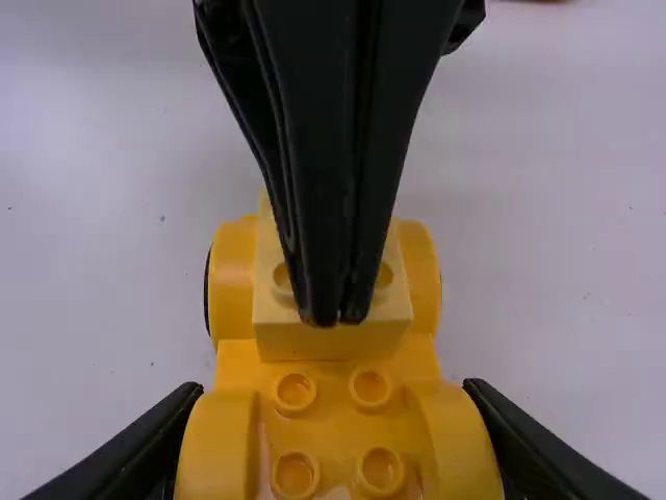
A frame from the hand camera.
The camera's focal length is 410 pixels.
[request] fingertips—the yellow car at column 333, row 392 distance? A rough figure will do.
[reply] 8 mm
[request] How far does the paler yellow block at column 333, row 340 sit from the gripper fingertips? A rough figure will do.
[reply] 19 mm
